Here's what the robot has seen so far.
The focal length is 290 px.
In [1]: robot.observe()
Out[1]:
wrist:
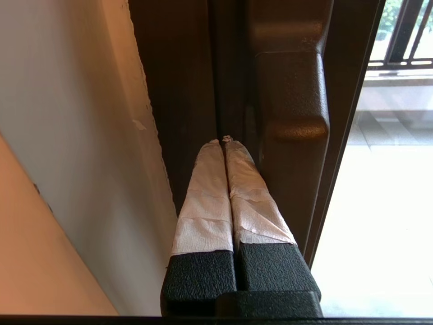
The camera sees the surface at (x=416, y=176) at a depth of one hundred fifty-one centimetres.
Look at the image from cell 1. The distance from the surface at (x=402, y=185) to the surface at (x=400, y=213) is twenty centimetres.
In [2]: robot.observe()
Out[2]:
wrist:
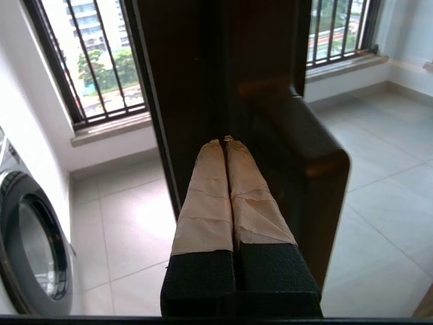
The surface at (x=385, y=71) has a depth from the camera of two hundred thirty-four centimetres.
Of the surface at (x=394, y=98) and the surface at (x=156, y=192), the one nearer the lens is the surface at (x=156, y=192).
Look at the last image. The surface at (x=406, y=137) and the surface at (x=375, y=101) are forty-seven centimetres apart.
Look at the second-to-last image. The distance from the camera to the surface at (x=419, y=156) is one hundred sixty-one centimetres.
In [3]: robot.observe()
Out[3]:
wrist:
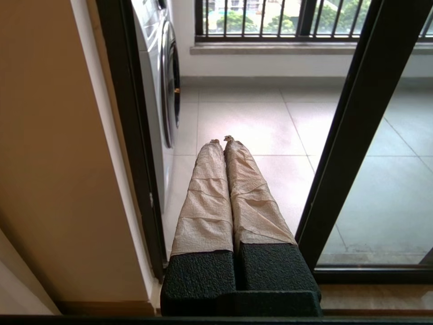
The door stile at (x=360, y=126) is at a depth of sixty-one centimetres.
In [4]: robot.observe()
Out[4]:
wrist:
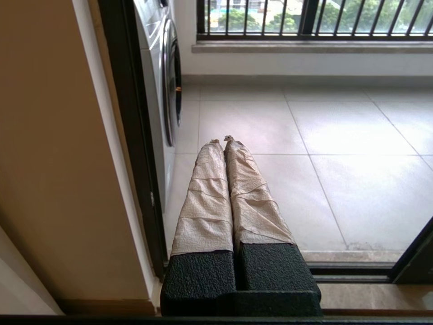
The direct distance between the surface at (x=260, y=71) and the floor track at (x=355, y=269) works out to one hundred sixty centimetres.
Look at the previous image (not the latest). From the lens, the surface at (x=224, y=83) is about two hundred twenty-four centimetres away.
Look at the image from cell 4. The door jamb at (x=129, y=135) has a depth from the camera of fifty-nine centimetres.
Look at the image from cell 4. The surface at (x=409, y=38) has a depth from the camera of two hundred twenty-two centimetres.
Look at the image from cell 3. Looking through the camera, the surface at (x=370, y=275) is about ninety-nine centimetres away.
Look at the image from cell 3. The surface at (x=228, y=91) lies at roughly two hundred seventeen centimetres from the camera.
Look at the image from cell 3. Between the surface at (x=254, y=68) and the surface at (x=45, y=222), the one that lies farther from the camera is the surface at (x=254, y=68).
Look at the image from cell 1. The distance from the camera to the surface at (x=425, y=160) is one hundred fifty-nine centimetres.
